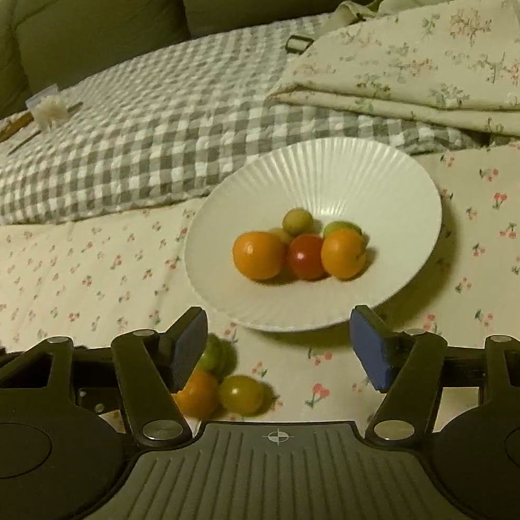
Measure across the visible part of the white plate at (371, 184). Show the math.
True size: about 21.0 cm
Edge pixels: (196, 292), (428, 176)
Size in pixels = sqrt((428 - 196)^2 + (292 - 176)^2) = 259 px
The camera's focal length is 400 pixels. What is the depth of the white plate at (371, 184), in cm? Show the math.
Distance = focal length * true size / size in pixels = 400 * 21.0 / 259 = 32.4 cm
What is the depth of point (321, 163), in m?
0.384
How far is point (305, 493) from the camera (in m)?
0.044
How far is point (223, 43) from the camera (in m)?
0.739
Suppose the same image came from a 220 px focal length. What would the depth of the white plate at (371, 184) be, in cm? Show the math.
Distance = focal length * true size / size in pixels = 220 * 21.0 / 259 = 17.8 cm
